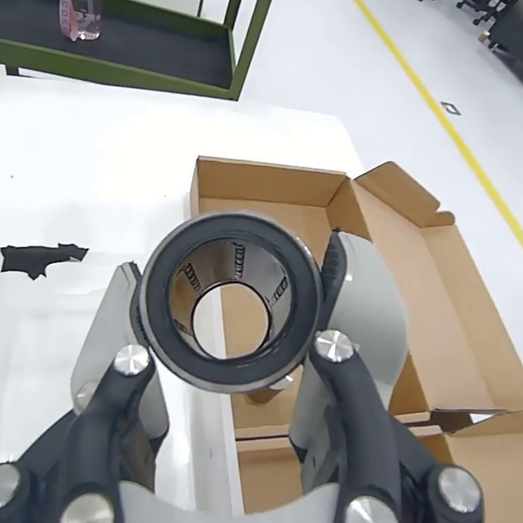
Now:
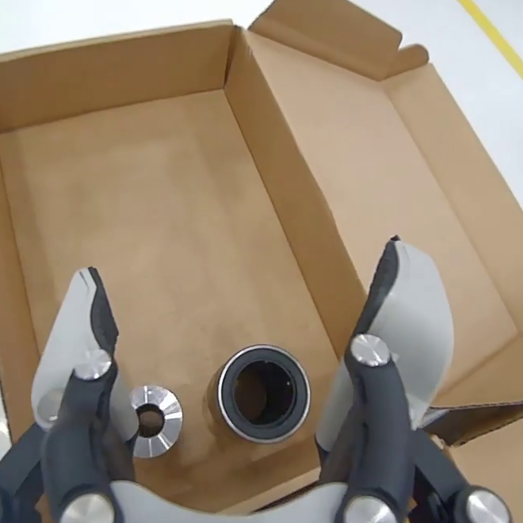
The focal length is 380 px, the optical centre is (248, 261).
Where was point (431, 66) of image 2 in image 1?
[455, 227]
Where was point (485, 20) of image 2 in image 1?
[504, 204]
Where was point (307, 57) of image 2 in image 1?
[382, 203]
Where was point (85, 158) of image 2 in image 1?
hidden
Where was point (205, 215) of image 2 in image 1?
hidden
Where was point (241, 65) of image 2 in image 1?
[343, 198]
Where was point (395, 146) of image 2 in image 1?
[426, 270]
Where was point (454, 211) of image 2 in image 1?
[459, 322]
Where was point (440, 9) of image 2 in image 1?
[469, 188]
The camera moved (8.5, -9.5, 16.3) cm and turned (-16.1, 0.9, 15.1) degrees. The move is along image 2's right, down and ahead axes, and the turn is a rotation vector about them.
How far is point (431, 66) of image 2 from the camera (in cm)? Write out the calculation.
In image 1: (455, 227)
Lens distortion: too large to triangulate
Depth: about 41.4 cm
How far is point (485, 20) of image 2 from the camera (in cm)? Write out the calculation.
In image 1: (504, 204)
Lens distortion: too large to triangulate
Depth: about 148.5 cm
